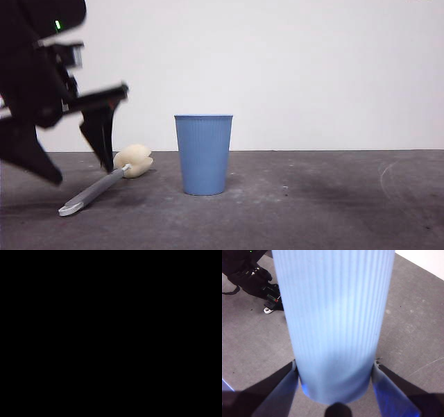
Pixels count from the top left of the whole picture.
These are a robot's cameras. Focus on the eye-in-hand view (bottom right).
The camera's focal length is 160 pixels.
### Is the gap between the camera and the cup near <333, 319> smaller than 4.8 cm?
nope

### Is pixel <275, 285> less than 20 cm away from where the picture was taken?
nope

### Tell which is farther away: pixel <335, 258> or pixel <228, 365>.
pixel <228, 365>

### Is pixel <437, 273> farther from the camera than pixel <224, 335>, or is it the other way around?
pixel <437, 273>

### Find out if pixel <238, 352> is farther than 30 cm from the camera
yep

### I want to know how far the cup near <333, 319> is from pixel <224, 335>. Use centimetres. Number only.
39.5

### Find the distance between pixel <383, 397> and the camera. Use centimetres. Number only.
10.4

### Distance of pixel <275, 285> relative to pixel <228, 365>? Use centimetres. Number only.
21.6

